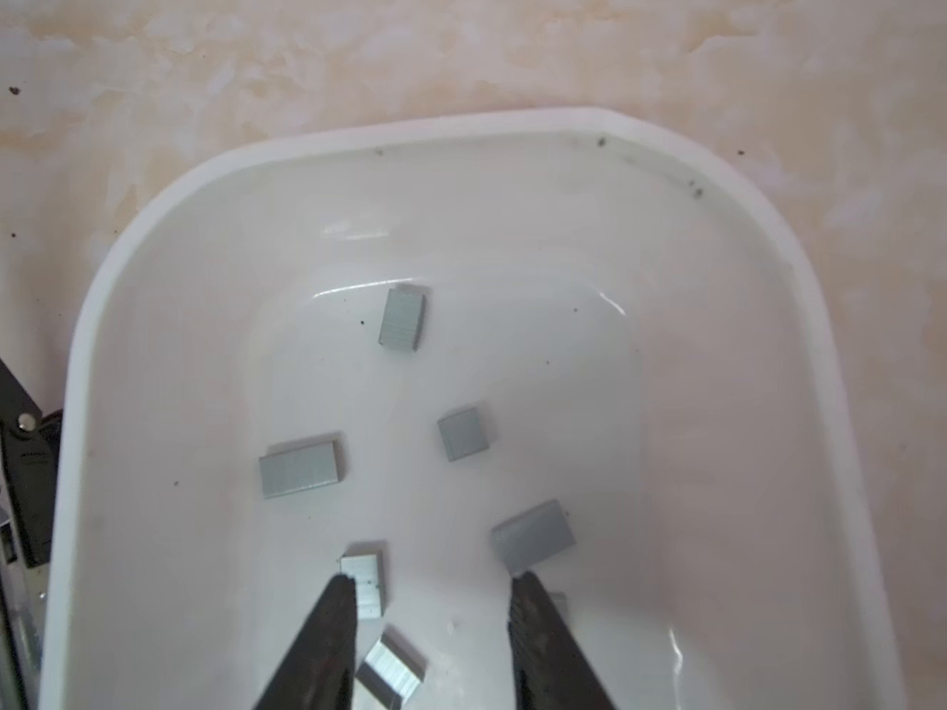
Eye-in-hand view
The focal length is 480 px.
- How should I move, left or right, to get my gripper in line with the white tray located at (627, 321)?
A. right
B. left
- A. right
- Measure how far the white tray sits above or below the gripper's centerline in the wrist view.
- Up: 1.7 cm.
